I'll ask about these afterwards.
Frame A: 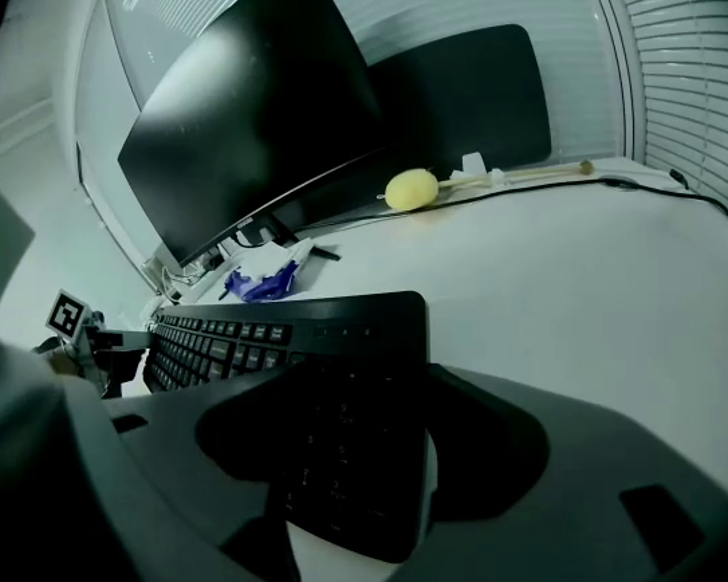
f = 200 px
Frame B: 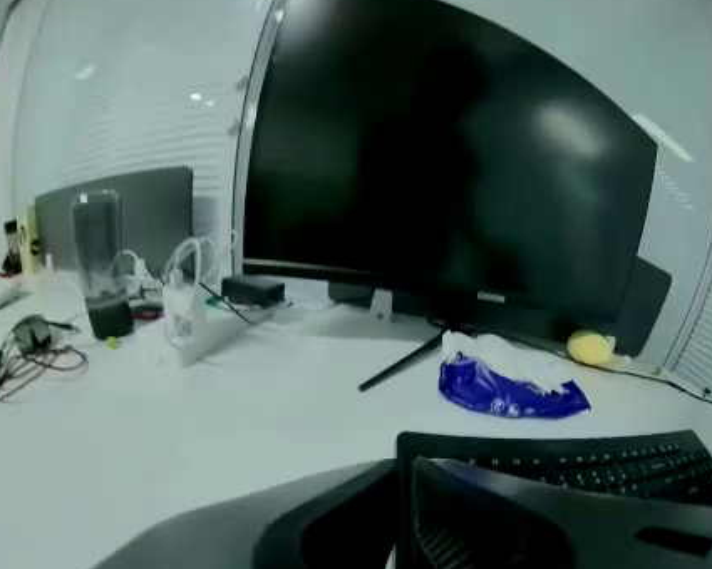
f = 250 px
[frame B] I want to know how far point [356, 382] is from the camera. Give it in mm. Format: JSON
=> {"estimate_mm": 281}
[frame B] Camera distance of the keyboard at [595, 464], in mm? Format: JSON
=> {"estimate_mm": 116}
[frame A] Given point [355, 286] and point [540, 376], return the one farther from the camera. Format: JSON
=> {"estimate": "point [355, 286]"}
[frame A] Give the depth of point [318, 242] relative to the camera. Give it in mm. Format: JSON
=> {"estimate_mm": 399}
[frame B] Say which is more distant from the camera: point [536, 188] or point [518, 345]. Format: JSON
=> {"estimate": "point [518, 345]"}
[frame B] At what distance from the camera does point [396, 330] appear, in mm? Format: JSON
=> {"estimate_mm": 432}
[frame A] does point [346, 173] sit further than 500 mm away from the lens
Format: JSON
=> {"estimate": false}
